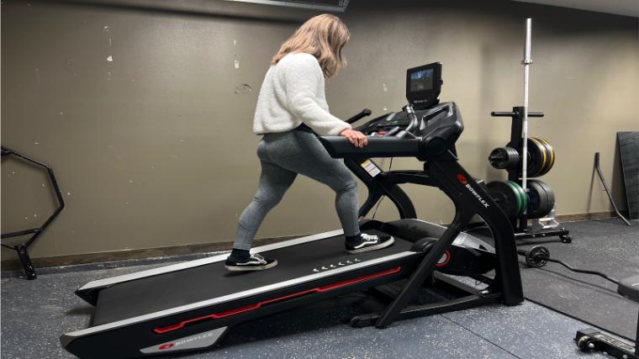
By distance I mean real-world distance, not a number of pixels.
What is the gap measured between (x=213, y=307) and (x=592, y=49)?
15.2 feet

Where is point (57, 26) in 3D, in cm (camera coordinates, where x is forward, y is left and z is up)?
(276, 179, 104)

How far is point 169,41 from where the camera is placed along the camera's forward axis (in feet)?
9.73

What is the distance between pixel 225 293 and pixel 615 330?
5.80 ft

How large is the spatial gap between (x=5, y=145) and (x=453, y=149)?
2897 millimetres

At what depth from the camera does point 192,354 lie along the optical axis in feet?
5.60

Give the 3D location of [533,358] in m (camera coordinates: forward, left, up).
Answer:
(1.61, -0.85, -0.71)

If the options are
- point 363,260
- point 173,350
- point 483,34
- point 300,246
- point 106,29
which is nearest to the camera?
point 173,350

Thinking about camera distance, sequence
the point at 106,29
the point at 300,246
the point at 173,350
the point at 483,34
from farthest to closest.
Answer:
the point at 483,34
the point at 106,29
the point at 300,246
the point at 173,350

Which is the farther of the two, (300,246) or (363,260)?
(300,246)

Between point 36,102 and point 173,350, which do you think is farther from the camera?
point 36,102

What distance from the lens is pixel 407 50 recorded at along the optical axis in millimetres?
3574

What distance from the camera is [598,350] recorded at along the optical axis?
1.65m

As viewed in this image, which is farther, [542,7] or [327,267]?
[542,7]

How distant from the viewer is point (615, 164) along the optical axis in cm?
454

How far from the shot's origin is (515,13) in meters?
3.92

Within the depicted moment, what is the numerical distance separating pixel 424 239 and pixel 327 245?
57 cm

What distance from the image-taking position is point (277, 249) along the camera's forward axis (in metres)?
2.37

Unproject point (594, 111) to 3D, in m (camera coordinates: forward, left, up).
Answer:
(4.36, -2.97, 0.73)

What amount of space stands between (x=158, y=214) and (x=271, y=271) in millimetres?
1461

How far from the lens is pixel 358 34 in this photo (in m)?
3.40

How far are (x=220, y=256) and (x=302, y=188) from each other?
118 centimetres

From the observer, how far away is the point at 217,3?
9.98 ft
